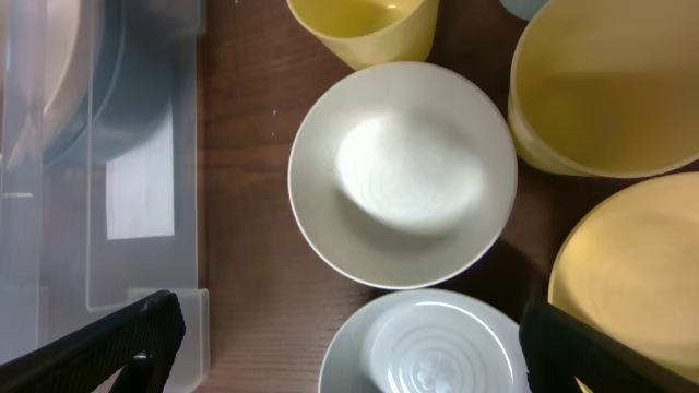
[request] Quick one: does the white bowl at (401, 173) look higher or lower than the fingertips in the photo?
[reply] Higher
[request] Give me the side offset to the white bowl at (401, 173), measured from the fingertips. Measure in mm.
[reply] Right by 34 millimetres
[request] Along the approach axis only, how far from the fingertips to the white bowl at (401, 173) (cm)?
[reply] 14.1 centimetres
